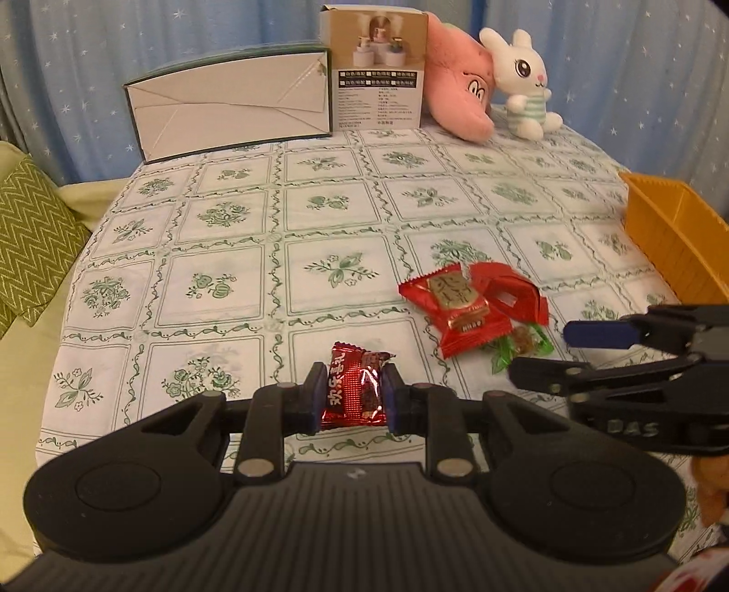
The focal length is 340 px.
Estimate how far from the lens pixel (344, 225) is. Tell me briefly. Around 29 centimeters.
Guess how far pixel (448, 429) is from the lens. Tell me briefly. Close to 7 centimeters.
What's the length of the vector from pixel (532, 128) to pixel (344, 225)? Tell me briefly. Around 36 centimeters, point to point.
Which one is more in the foreground, pixel (532, 128) or pixel (569, 249)? Tell me briefly. Pixel (569, 249) is closer.
For this image, determine the depth of pixel (564, 187). Tell me briefly. About 36 centimeters.
